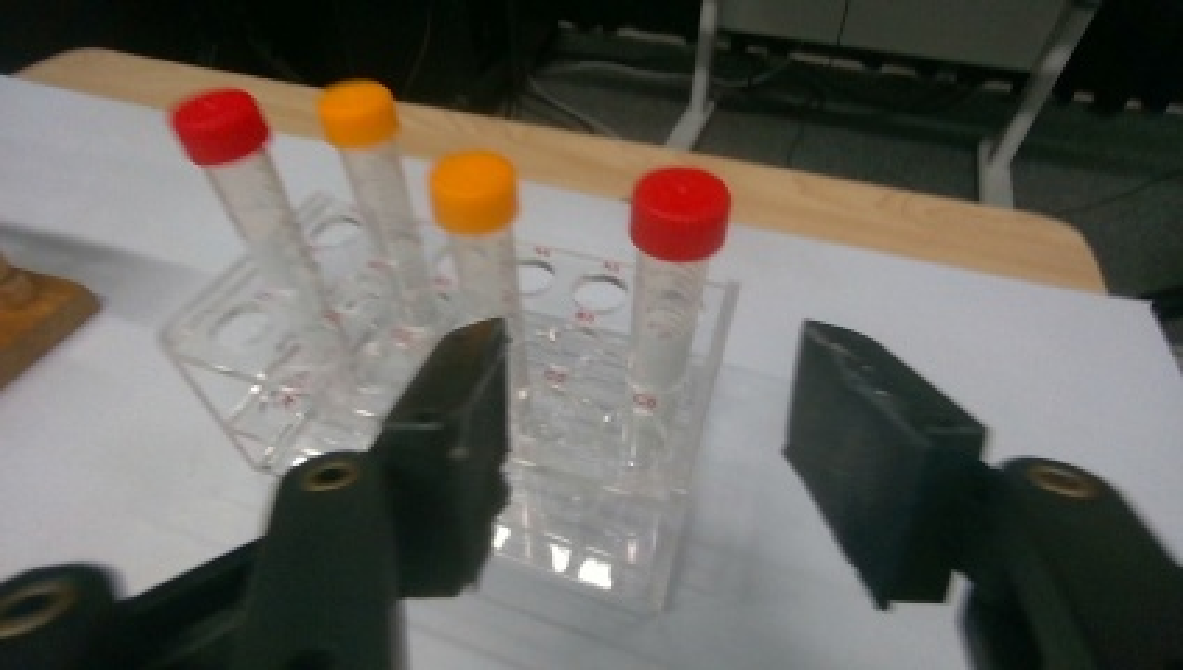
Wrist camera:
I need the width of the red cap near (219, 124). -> 0.7 in
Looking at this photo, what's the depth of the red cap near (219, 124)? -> 5.8 in
